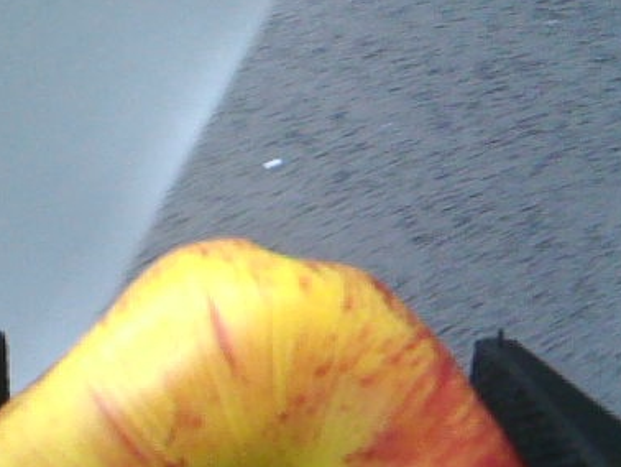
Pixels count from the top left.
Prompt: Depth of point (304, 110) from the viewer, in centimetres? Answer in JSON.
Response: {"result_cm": 36.3}

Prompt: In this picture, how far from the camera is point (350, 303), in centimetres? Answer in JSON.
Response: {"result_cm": 9.3}

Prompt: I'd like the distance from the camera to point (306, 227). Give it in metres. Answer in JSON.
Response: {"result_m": 0.336}

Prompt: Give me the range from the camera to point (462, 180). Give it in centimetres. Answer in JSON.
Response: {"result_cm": 35.5}

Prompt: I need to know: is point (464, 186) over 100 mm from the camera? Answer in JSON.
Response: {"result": true}

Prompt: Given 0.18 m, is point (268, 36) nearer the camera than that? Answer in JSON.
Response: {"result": false}

